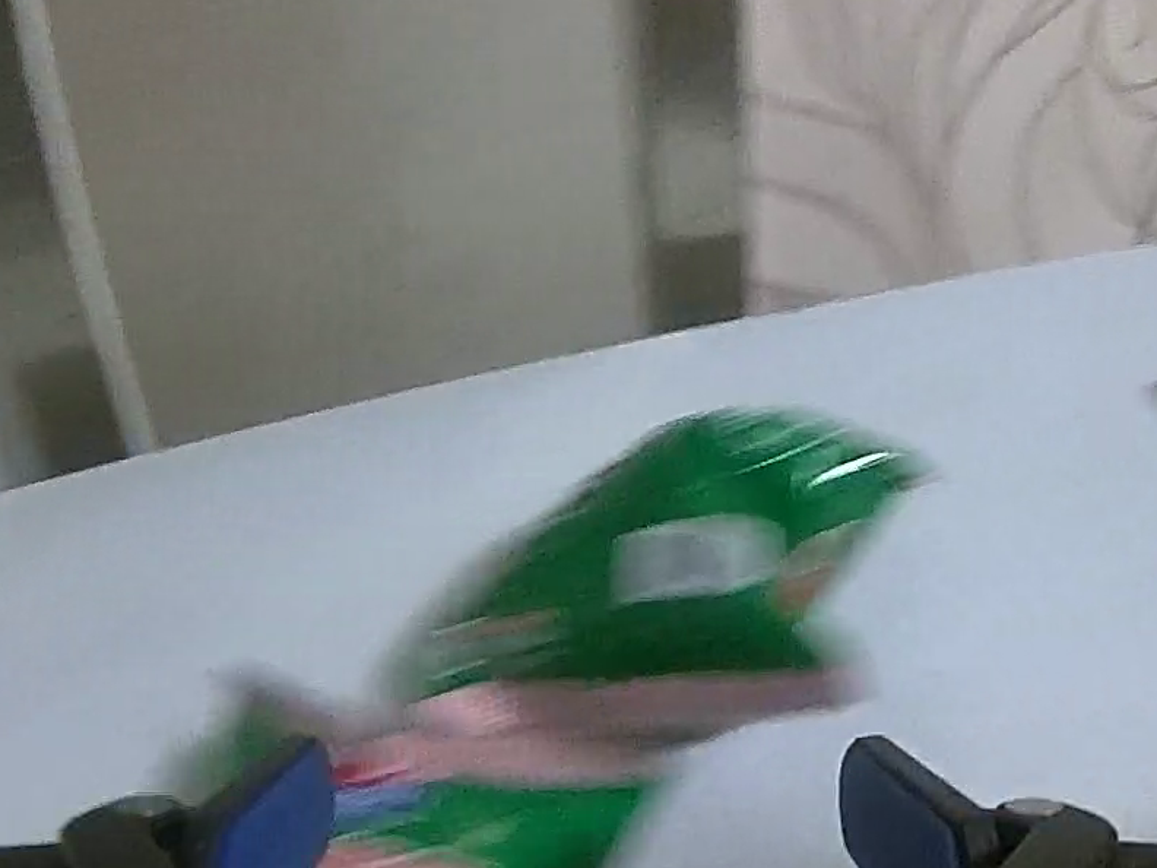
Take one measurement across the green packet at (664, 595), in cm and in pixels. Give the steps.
Physical size ≈ 7.7 cm
Edges: (660, 738), (670, 424)
Apparent size = √((670 − 660)² + (738 − 424)²) = 314 px
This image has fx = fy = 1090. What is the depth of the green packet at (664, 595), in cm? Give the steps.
Depth = focal length × physical size / apparent size = 1090 × 7.7 / 314 = 26.7 cm
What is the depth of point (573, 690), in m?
0.262
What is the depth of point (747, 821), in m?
0.260
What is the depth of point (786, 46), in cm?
56.2
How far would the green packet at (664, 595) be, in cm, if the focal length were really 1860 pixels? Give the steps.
Depth = focal length × physical size / apparent size = 1860 × 7.7 / 314 = 45.6 cm
